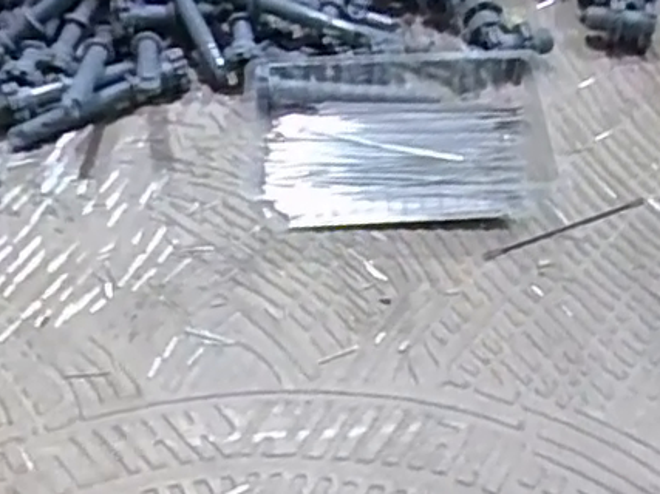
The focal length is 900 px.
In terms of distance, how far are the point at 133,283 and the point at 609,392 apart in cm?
20.6

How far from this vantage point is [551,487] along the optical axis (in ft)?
1.079

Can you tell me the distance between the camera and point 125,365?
370mm

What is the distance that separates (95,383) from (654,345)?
229mm

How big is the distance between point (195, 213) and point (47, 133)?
0.311ft

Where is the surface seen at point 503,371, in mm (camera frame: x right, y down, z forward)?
(70, 51, 364)

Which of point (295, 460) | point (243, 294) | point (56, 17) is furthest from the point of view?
point (56, 17)

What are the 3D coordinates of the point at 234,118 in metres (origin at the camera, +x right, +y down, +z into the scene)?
(-0.050, -0.067, 0.468)

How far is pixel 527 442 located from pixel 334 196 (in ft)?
0.496

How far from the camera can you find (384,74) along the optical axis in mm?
473

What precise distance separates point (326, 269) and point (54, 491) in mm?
144

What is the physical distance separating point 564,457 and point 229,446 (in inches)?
5.00

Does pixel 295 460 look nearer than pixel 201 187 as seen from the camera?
Yes

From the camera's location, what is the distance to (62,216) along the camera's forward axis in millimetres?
425

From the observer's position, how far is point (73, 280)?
0.400 meters

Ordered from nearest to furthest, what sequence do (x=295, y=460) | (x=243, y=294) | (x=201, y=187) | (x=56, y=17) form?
(x=295, y=460) → (x=243, y=294) → (x=201, y=187) → (x=56, y=17)

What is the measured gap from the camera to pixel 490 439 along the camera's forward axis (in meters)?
0.343

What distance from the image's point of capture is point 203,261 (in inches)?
15.99

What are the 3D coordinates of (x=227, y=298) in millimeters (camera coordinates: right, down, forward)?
(-44, 22, 391)

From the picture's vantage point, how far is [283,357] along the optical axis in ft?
1.216

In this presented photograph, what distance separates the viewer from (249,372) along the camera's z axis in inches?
14.44

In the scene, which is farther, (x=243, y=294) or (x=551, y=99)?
(x=551, y=99)

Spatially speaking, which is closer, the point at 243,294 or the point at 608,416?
the point at 608,416
